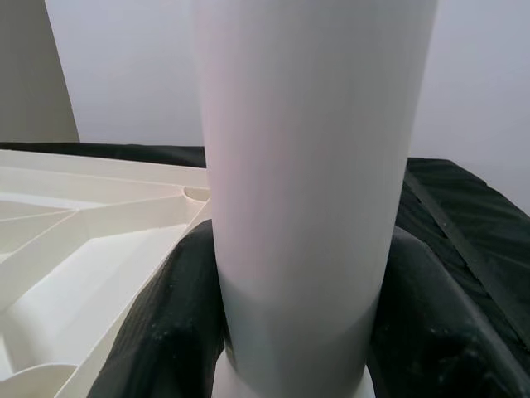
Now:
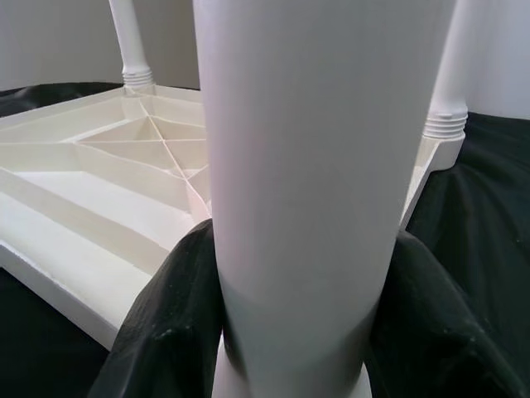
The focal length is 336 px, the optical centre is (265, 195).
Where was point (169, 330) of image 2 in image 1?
on the gripper
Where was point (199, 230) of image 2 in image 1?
on the gripper
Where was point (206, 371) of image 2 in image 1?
on the gripper
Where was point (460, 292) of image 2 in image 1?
on the gripper
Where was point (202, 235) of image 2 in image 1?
on the gripper
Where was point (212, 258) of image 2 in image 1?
on the gripper
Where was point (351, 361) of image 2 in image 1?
on the gripper
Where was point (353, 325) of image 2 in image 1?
on the gripper
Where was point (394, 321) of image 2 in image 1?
on the gripper
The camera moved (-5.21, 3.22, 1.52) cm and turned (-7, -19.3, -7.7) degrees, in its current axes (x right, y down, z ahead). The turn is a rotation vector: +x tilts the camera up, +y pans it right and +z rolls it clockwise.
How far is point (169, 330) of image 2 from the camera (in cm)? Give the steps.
Same point in image 1: it moves with the camera, so can't triangulate
Depth by eye ≈ 5.5 cm
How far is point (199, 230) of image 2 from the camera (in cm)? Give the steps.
Same point in image 1: it moves with the camera, so can't triangulate
Depth by eye ≈ 7.4 cm
